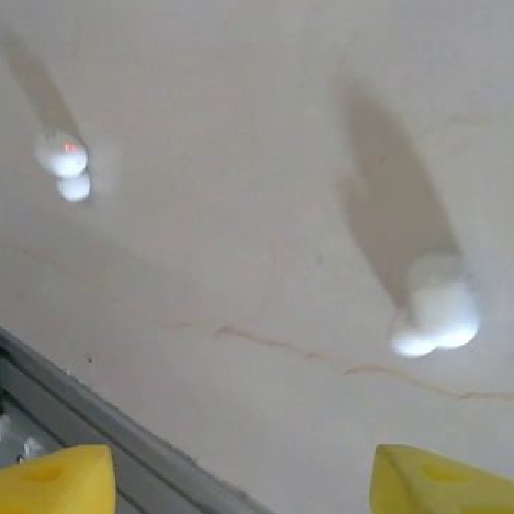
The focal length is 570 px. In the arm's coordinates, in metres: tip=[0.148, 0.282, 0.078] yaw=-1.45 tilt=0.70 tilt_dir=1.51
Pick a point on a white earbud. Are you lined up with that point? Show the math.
White earbud: at (438, 306)
Where the gripper would land if lowered straight down: (408, 339)
Gap right in the picture ≈ 0.006 m
Gap up in the picture ≈ 0.010 m
Picture right, in the arm's axes = (cos(yaw), sin(yaw)) = (cos(-1.45), sin(-1.45)) = (0.121, -0.993)
Picture up, in the arm's axes = (-sin(yaw), cos(yaw)) = (0.993, 0.121)
Move = gap right × picture right + gap up × picture up = 0.006 × (0.121, -0.993) + 0.010 × (0.993, 0.121) = (0.011, -0.005) m
Target = tip + move = (0.148, 0.282) + (0.011, -0.005) = (0.159, 0.277) m
Distance to move = √(0.011² + (-0.005)²) = 0.012 m
Lined up (within 0.02 m)? 0.012 < 0.02, so yes
